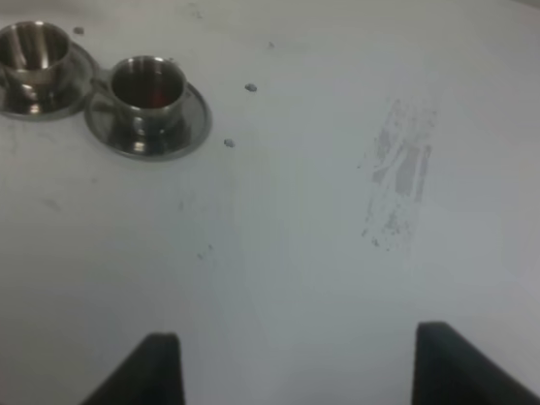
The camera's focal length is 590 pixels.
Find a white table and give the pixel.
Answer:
(347, 264)
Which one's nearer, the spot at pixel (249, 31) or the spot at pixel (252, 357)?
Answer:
The spot at pixel (252, 357), by the look of it.
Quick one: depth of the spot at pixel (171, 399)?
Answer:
It's 4.2 inches away.
